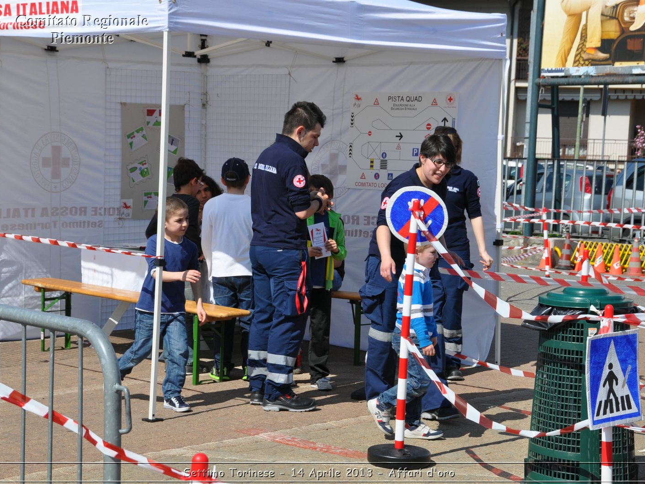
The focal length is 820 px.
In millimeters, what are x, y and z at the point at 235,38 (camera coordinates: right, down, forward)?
(-941, -2198, 8890)

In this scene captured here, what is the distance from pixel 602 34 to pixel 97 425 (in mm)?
15006

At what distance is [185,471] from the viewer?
4515 millimetres

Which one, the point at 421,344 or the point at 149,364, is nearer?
the point at 421,344

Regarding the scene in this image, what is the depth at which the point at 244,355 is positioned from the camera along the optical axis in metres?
7.32

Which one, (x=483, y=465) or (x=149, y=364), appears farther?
(x=149, y=364)

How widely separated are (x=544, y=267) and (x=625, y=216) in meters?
2.94

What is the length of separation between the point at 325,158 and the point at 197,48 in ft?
6.63

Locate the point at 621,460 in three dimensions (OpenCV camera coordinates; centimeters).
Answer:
(153, 112, 422)

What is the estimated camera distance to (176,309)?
19.4 feet

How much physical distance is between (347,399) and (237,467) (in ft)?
6.36

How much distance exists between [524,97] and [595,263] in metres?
29.1

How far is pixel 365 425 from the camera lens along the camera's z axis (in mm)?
5680

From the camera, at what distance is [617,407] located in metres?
3.95

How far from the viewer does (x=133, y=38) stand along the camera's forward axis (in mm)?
7749

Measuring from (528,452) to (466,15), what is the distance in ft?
11.9

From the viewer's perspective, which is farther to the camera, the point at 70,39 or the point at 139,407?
the point at 70,39

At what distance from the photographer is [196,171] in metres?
7.16

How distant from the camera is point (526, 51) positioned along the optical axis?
137 feet

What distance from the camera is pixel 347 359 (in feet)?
26.2

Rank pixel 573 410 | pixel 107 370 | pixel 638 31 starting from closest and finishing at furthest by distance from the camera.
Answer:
pixel 107 370
pixel 573 410
pixel 638 31

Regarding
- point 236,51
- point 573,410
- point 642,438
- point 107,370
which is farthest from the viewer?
point 236,51

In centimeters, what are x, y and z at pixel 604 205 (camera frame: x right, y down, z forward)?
(597, -78, 1738)
